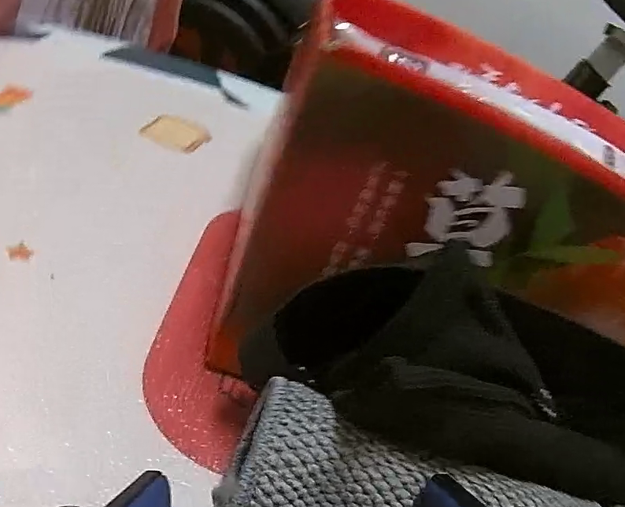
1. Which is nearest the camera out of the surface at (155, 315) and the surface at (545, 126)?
surface at (155, 315)
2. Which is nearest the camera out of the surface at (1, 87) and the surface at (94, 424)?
surface at (94, 424)
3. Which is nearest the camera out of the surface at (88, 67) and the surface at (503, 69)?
surface at (503, 69)
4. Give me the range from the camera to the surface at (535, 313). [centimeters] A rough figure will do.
17
